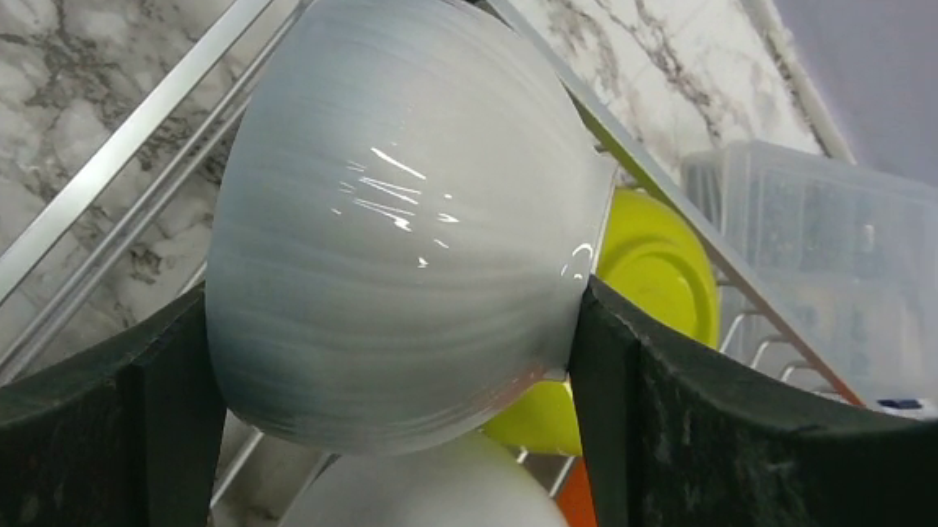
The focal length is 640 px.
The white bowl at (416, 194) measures 7.1 cm across.
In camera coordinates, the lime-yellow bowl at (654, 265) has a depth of 22.1 cm.
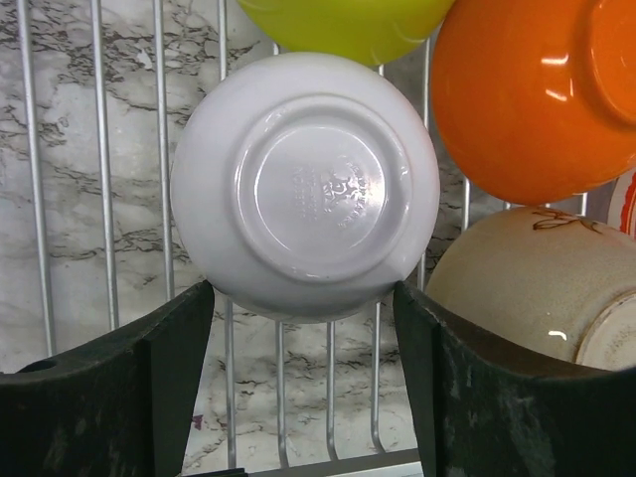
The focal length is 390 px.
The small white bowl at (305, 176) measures 9.2 cm across.
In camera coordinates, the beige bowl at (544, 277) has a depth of 15.0 cm.
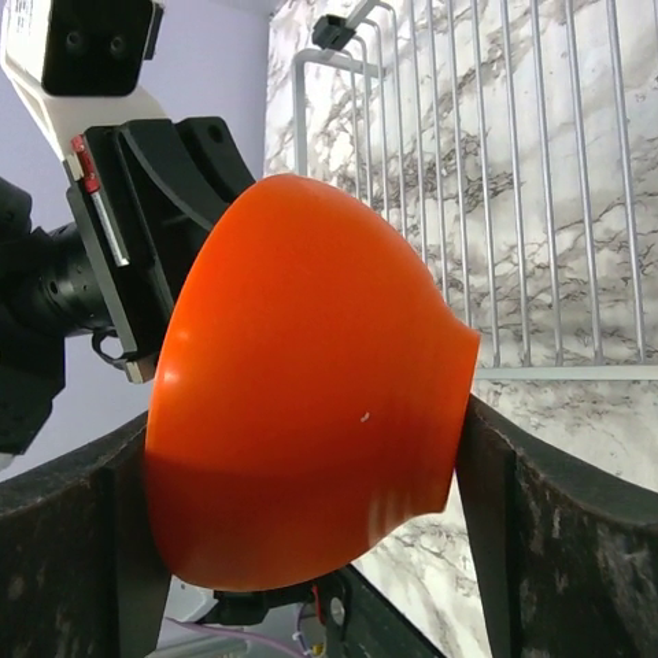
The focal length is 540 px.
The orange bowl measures 6.7 cm across.
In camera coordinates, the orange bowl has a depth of 10.5 cm.
